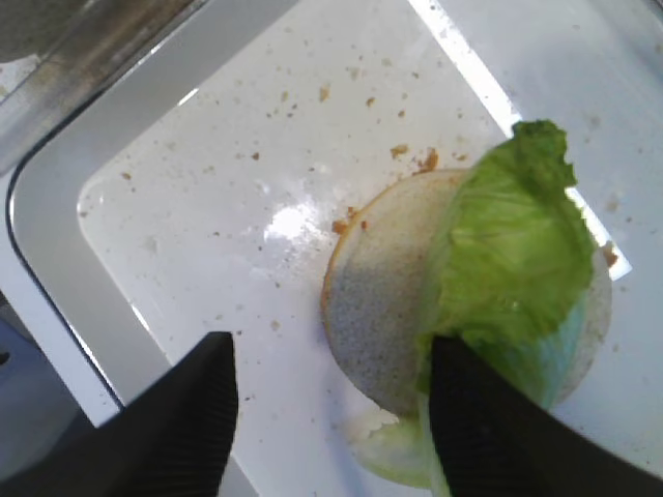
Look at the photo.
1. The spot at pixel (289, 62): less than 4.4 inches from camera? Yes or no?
No
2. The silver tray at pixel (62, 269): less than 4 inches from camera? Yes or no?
No
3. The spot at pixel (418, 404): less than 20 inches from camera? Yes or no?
Yes
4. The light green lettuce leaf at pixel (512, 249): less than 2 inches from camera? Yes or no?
No
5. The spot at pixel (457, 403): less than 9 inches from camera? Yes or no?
Yes
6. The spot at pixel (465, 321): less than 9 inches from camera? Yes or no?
Yes
